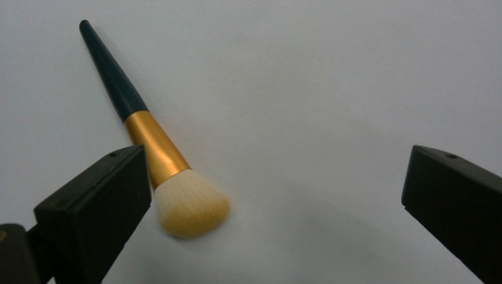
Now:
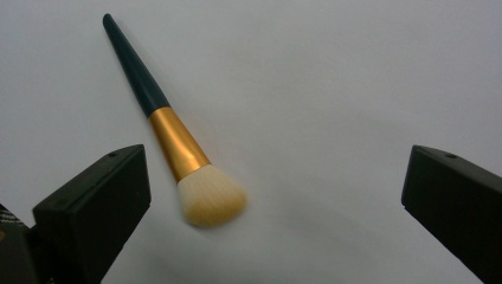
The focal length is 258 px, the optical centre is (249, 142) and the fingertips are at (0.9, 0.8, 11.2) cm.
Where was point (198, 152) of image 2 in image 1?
[177, 156]
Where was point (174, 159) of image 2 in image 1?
[151, 164]
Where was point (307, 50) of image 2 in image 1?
[292, 51]
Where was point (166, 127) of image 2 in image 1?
[143, 132]
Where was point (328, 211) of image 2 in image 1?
[319, 216]
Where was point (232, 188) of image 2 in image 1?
[214, 194]
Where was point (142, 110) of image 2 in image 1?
[118, 114]
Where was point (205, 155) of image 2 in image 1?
[184, 160]
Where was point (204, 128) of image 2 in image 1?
[184, 132]
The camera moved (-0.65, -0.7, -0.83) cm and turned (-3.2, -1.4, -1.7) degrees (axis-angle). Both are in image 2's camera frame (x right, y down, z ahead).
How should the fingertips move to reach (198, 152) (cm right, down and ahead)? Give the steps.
Match in image 1: (177, 156)
Lens distortion: small
With the camera's turn undone = (177, 156) rotated by (3.2, 1.4, 1.7) degrees = (184, 140)
Disparity in x = 184 - 198 = -14 px
Pixels from centre = 184 - 249 = -65 px
Depth = (focal length · move right - pixels from centre · move ahead) / disparity = (258 · (-0.65) - (-65) · (-0.83)) / (-14) = (-167.7 - 53.95) / (-14) = -221.65 / (-14) = 15.8 cm
Right of the camera = (x - centre x) · depth / focal length = (198 - 249) · 15.8 / 258 = -3.1 cm
Down from the camera = (y - centre y) · depth / focal length = (152 - 142) · 15.8 / 258 = 0.6 cm
From the fingertips = (right, down, depth) - fingertips = (-3.1, 0.6, 15.8) - (0.9, 0.8, 11.2) = (-4.0, -0.2, 4.6) cm
Is that point where the fingertips would close? no
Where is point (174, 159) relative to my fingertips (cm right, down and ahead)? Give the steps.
Match in image 1: (151, 164)
Lens distortion: small
With the camera's turn undone = (151, 164) rotated by (3.2, 1.4, 1.7) degrees = (158, 147)
Disparity in x = 158 - 174 = -16 px
Pixels from centre = 158 - 249 = -91 px
Depth = (focal length · move right - pixels from centre · move ahead) / disparity = (258 · (-0.65) - (-91) · (-0.83)) / (-16) = (-167.7 - 75.53) / (-16) = -243.23 / (-16) = 15.2 cm
Right of the camera = (x - centre x) · depth / focal length = (174 - 249) · 15.2 / 258 = -4.4 cm
Down from the camera = (y - centre y) · depth / focal length = (159 - 142) · 15.2 / 258 = 1.0 cm
From the fingertips = (right, down, depth) - fingertips = (-4.4, 1.0, 15.2) - (0.9, 0.8, 11.2) = (-5.3, 0.2, 4.0) cm
Is that point where the fingertips would close? no
